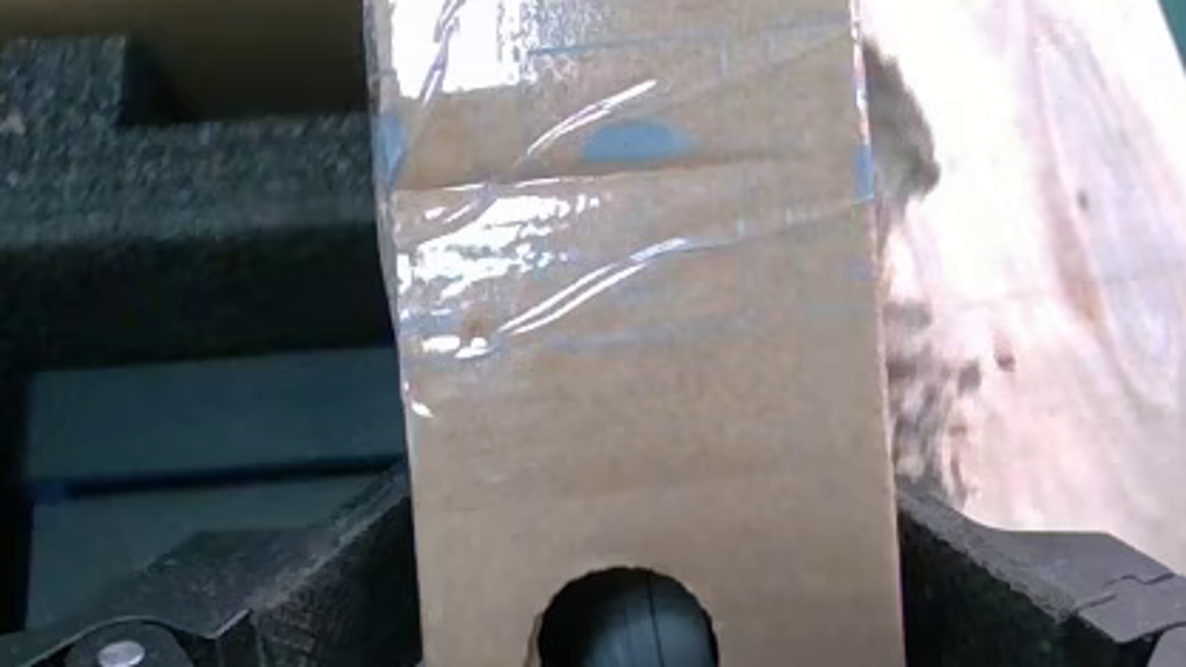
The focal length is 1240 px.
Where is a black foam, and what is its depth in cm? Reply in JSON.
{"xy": [92, 239], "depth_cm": 35.3}
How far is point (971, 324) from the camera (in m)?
1.07
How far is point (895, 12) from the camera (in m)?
1.16
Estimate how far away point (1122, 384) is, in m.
1.06
